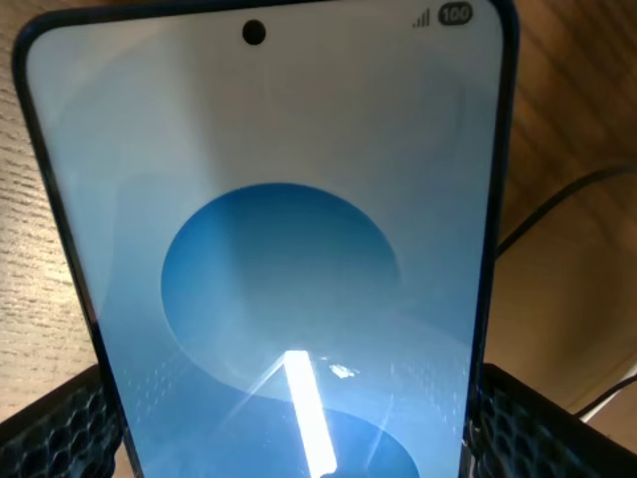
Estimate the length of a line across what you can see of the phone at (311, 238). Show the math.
True span: about 7.6 cm
Edge pixels: (61, 238), (495, 238)
Span in the image = 495 - 61 = 434 px
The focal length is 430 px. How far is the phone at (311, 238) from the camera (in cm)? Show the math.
Distance = focal length * true span / span in the image = 430 * 7.6 / 434 = 7.5 cm
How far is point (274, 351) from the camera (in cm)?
8.3
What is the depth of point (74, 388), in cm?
8.1
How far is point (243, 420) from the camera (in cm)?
9.0
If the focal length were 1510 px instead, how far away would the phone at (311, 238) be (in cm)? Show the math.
Distance = focal length * true span / span in the image = 1510 * 7.6 / 434 = 26.4 cm
